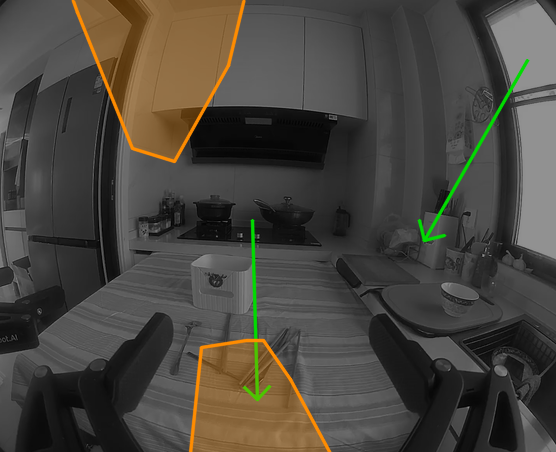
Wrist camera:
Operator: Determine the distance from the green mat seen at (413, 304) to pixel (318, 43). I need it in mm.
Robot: 1451 millimetres.
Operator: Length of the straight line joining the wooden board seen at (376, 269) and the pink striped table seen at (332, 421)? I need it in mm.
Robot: 609 millimetres.
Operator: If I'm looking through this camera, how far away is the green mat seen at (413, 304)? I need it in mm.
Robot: 525 millimetres.
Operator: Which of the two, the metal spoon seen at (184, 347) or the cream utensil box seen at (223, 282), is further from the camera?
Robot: The cream utensil box.
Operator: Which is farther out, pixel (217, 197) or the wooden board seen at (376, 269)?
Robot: Pixel (217, 197).
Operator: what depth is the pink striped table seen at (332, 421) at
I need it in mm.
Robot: 266 millimetres.
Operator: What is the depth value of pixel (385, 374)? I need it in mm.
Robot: 365 millimetres.
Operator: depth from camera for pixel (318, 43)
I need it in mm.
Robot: 1122 millimetres.
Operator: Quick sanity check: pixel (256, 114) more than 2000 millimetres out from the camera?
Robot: No.
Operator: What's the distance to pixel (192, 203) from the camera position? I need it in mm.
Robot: 1603 millimetres.
